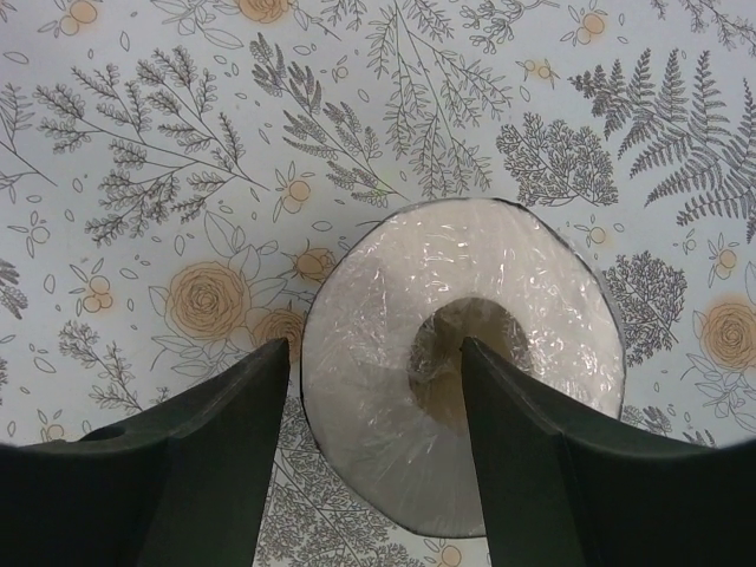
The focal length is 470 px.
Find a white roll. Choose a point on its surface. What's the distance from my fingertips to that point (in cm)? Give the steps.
Where the fingertips would meet: at (374, 348), depth ≈ 14.9 cm
White roll: at (457, 251), depth ≈ 13.8 cm
Ahead = object depth - fingertip depth = 13.8 - 14.9 = -1.1 cm
Right of the fingertips ≈ 2.5 cm
Down from the fingertips ≈ -3.0 cm
Total distance = √(ahead² + right² + down²) = √((-1.1)² + 2.5² + (-3.0)²) = 4.1 cm
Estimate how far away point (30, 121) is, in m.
0.223
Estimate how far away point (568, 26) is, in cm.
26.0
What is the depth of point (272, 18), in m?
0.240
